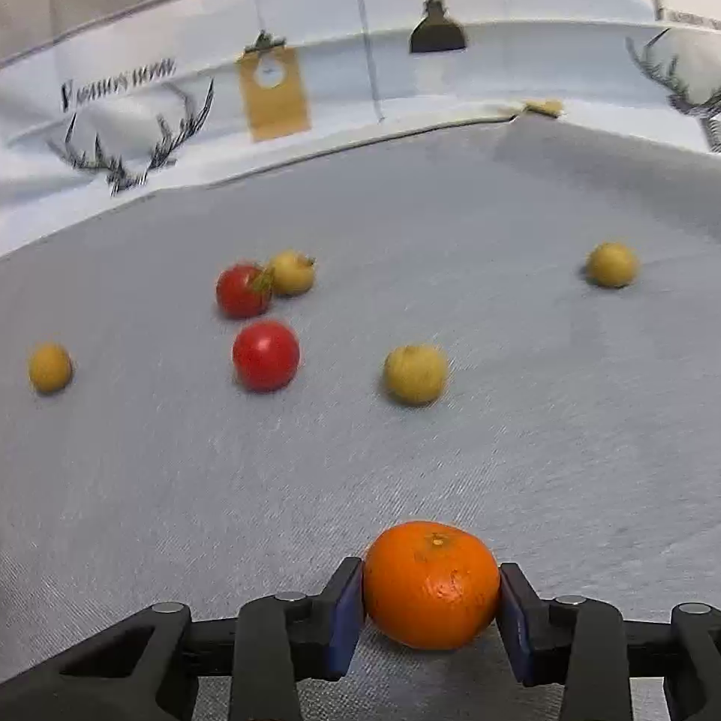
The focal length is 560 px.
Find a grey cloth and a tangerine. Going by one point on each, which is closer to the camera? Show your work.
Grey cloth: at (662, 427), depth ≈ 22.1 cm
Tangerine: at (431, 583), depth ≈ 12.4 cm
Depths: 12.4 < 22.1
Closer to the camera: tangerine
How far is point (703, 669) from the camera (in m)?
0.069
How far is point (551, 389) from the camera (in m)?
0.239
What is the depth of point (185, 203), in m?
0.397
